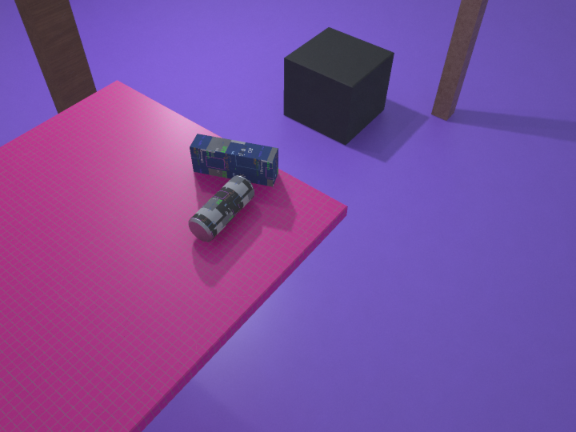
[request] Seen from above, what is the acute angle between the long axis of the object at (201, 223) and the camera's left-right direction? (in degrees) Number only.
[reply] 57
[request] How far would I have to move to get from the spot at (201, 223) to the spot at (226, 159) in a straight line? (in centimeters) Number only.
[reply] 16.3
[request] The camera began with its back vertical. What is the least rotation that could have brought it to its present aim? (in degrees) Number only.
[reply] 48
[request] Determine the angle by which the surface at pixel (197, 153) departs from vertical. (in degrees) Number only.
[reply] 0
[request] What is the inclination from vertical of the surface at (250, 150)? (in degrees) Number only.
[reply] 90
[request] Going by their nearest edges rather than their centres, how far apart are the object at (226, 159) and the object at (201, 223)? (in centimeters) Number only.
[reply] 2.9
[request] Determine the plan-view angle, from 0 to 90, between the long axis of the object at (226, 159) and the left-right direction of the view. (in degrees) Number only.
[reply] 14
